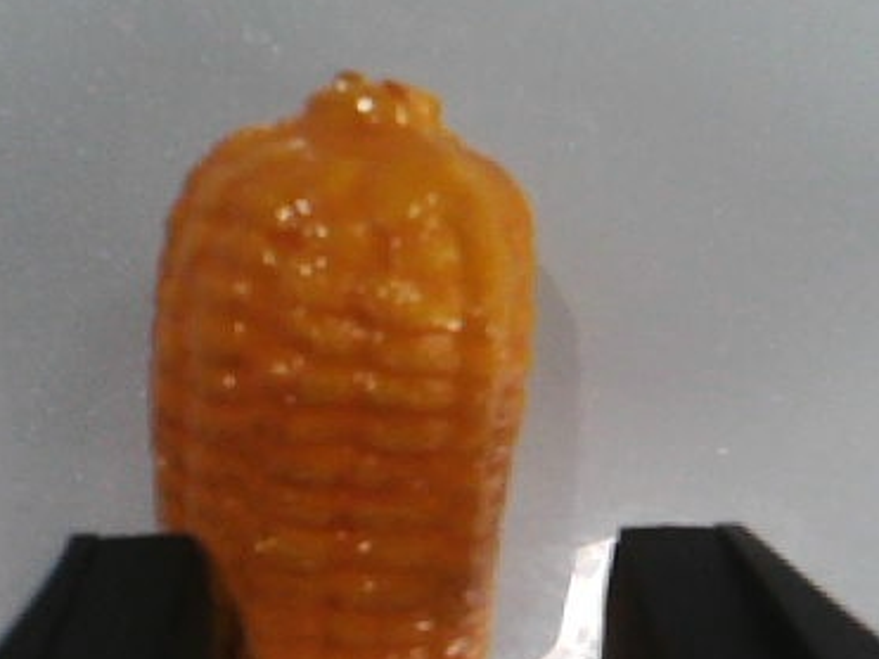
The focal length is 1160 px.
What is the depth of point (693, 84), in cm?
15.0
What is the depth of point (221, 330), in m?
0.11
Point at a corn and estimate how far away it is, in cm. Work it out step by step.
Pixel: (347, 314)
Endpoints: (157, 487), (503, 487)
Size in pixels = 503 - 157 = 346 px
True size: about 3.6 cm
Distance from the camera = focal length * true size / size in pixels = 1160 * 3.6 / 346 = 12.1 cm
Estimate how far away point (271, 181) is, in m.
0.11
